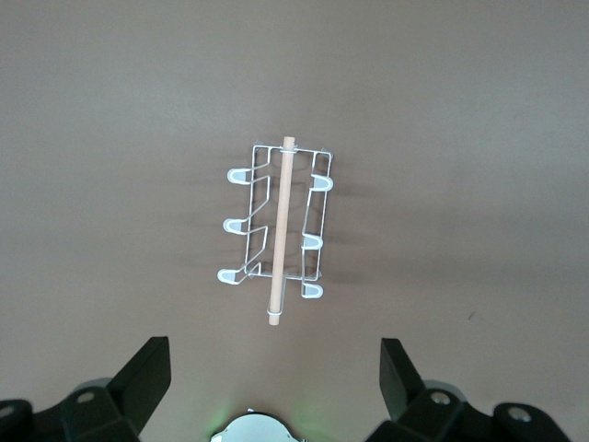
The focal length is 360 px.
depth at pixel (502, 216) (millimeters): 624
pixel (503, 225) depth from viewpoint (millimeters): 627
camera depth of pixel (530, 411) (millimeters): 97
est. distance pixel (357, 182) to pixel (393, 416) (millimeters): 513
